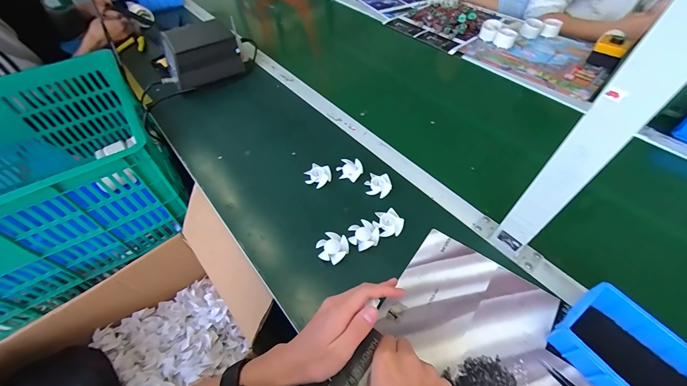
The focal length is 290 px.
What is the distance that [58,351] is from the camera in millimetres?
589

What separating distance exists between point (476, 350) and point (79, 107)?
3.546 ft

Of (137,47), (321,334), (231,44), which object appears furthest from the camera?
(137,47)

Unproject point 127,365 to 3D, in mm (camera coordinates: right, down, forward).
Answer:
(-450, 360, 611)

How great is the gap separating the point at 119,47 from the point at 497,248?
3.598ft

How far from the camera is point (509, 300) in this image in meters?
0.393

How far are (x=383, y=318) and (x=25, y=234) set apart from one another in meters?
0.642

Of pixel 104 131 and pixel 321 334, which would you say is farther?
pixel 104 131

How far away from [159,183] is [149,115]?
0.661ft

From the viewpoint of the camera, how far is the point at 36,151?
84.5 centimetres

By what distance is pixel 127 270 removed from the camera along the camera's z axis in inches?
23.57

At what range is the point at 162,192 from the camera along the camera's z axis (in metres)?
0.623

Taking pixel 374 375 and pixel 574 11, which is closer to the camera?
pixel 374 375

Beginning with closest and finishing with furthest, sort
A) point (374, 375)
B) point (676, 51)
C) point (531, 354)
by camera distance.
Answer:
point (676, 51), point (374, 375), point (531, 354)

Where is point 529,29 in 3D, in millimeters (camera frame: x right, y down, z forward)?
(538, -473, 845)

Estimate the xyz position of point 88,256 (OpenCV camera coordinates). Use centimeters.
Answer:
(-55.0, 13.6, 63.1)

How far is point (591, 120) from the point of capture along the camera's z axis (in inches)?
10.37

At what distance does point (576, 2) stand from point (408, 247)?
3.653ft

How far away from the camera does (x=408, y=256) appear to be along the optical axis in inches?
17.28

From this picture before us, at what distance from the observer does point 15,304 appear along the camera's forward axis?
61.5 centimetres

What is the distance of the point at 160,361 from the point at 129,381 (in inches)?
2.27

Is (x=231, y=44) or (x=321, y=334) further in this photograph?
(x=231, y=44)

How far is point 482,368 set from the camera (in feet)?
1.139
